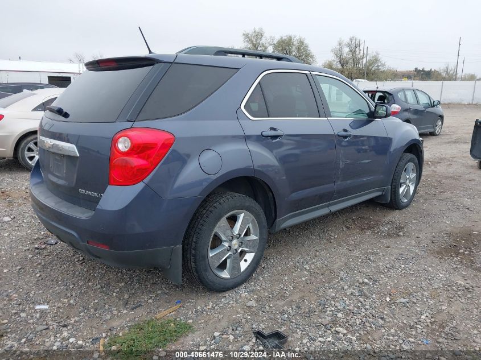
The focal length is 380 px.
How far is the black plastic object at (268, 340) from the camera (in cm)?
245.9
